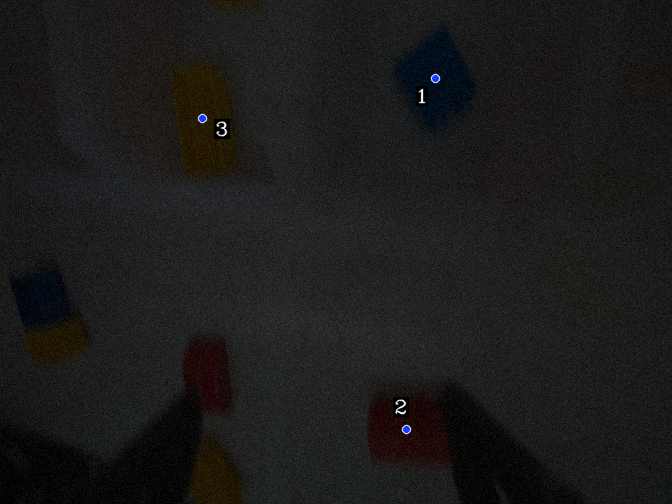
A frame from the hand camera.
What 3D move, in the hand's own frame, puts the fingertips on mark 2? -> right: 6.1 centimetres, down: 10.9 centimetres, forward: 5.7 centimetres
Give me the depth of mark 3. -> 19.3 centimetres
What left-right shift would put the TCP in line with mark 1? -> right: 6.8 centimetres
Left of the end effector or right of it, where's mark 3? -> left
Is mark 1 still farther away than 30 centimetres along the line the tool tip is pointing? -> no
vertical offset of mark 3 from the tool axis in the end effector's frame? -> up: 7.1 centimetres
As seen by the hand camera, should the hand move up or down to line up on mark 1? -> up
